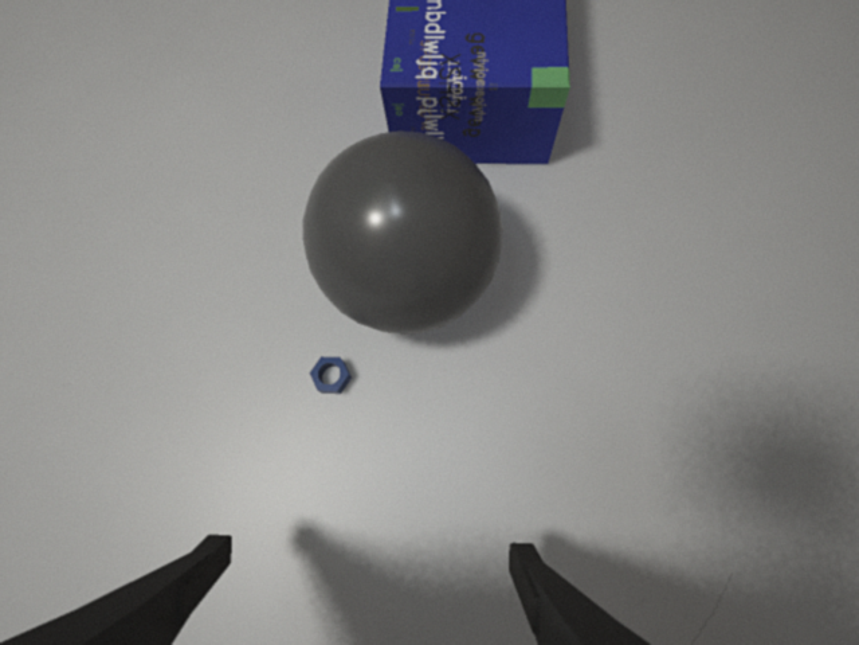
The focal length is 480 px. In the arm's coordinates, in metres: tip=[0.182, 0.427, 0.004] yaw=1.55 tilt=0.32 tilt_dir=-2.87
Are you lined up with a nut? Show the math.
Nut: pixel (322, 367)
Spot straight below the gripper: (387, 540)
Gap right in the picture ≈ -0.026 m
Gap up in the picture ≈ 0.059 m
Picture right, in the arm's axes = (cos(yaw), sin(yaw)) = (cos(1.55), sin(1.55)) = (0.021, 1.000)
Picture up, in the arm's axes = (-sin(yaw), cos(yaw)) = (-1.000, 0.021)
Move = gap right × picture right + gap up × picture up = -0.026 × (0.021, 1.000) + 0.059 × (-1.000, 0.021) = (-0.060, -0.025) m
Target = tip + move = (0.182, 0.427) + (-0.060, -0.025) = (0.122, 0.402) m
Distance to move = √((-0.060)² + (-0.025)²) = 0.065 m
Lined up (within 0.02 m)? 0.065 ≥ 0.02, so no
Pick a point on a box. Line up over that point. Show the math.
Box: pixel (478, 74)
Spot straight below the gripper: (387, 540)
Gap right in the picture ≈ 0.031 m
Gap up in the picture ≈ 0.157 m
Picture right, in the arm's axes = (cos(yaw), sin(yaw)) = (cos(1.55), sin(1.55)) = (0.021, 1.000)
Picture up, in the arm's axes = (-sin(yaw), cos(yaw)) = (-1.000, 0.021)
Move = gap right × picture right + gap up × picture up = 0.031 × (0.021, 1.000) + 0.157 × (-1.000, 0.021) = (-0.156, 0.034) m
Target = tip + move = (0.182, 0.427) + (-0.156, 0.034) = (0.026, 0.461) m
Distance to move = √((-0.156)² + 0.034²) = 0.160 m
Lined up before moving (within 0.02 m)? 0.160 ≥ 0.02, so no
